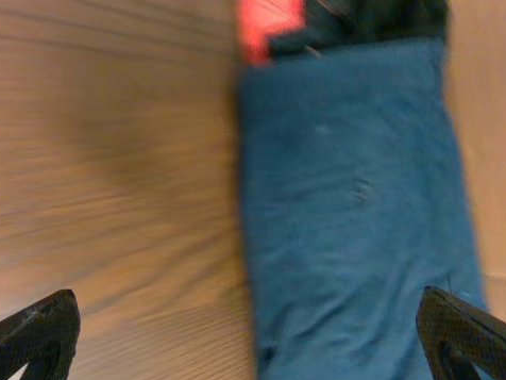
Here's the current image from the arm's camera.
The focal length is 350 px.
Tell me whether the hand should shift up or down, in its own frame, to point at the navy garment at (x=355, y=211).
It's down.
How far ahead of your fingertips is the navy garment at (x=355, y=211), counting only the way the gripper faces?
It's 0.184 metres.
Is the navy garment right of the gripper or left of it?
Looks like right.
